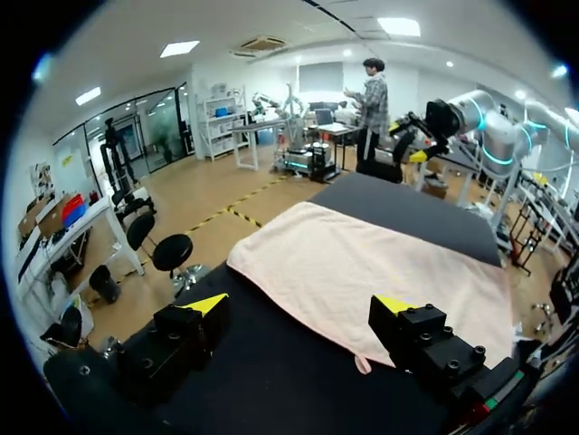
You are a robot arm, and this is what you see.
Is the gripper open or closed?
The gripper is open.

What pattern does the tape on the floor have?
Yellow and black stripes

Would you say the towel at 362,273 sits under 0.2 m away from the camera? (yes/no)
No.

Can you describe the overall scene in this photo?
A wide-angle view shows a bright indoor workspace with a light pinkish cloth spread on a dark table in front of a robot's gripper fingers. Behind it are desks, stools, shelves and robotic arms on a wood-toned floor. A person is standing near the back of the room.

